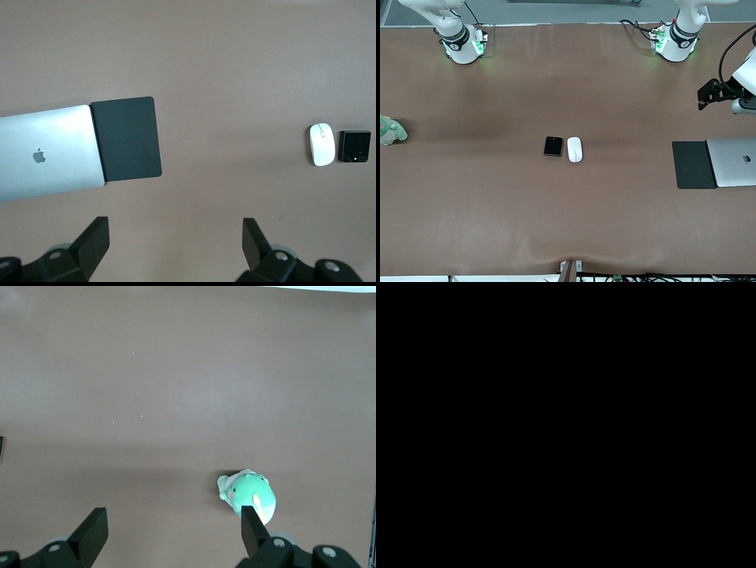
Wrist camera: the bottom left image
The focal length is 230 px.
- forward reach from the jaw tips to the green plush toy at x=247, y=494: 12 inches
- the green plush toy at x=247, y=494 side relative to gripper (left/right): right
